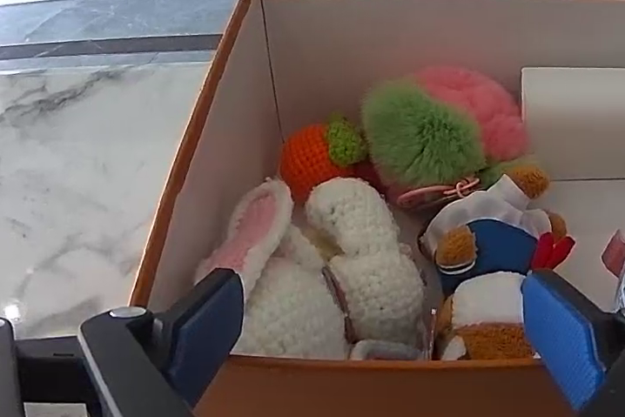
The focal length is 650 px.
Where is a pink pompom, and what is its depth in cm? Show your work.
Pixel: (464, 89)
Edges: (444, 66), (524, 154)
Span in the image = sqrt((524 - 444)^2 + (154 - 66)^2) = 119 px
Physical span ≈ 6.0 cm
Depth = focal length * physical span / span in the image = 650 * 6.0 / 119 = 32.8 cm
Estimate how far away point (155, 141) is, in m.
0.39
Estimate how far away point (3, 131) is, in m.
0.40
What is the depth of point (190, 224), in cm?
20.3
